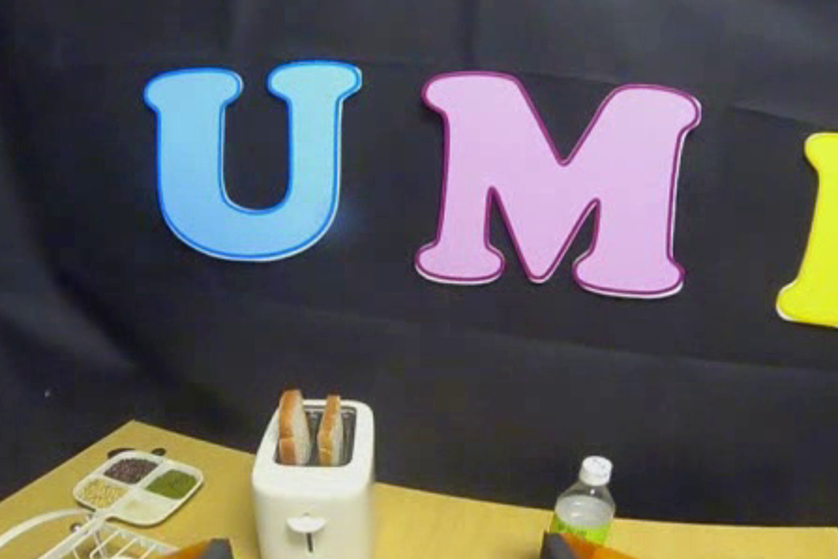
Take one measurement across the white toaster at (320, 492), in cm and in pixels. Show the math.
True span: about 11.3 cm
Opposite edges: (254, 492), (370, 492)
Span in pixels = 370 - 254 = 116 px
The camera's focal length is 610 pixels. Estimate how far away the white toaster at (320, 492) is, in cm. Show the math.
Distance = focal length * true span / span in pixels = 610 * 11.3 / 116 = 59.4 cm
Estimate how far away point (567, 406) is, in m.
0.815
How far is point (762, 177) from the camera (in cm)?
67.4
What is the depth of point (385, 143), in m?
0.767
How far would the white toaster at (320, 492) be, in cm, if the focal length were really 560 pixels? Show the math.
Distance = focal length * true span / span in pixels = 560 * 11.3 / 116 = 54.6 cm
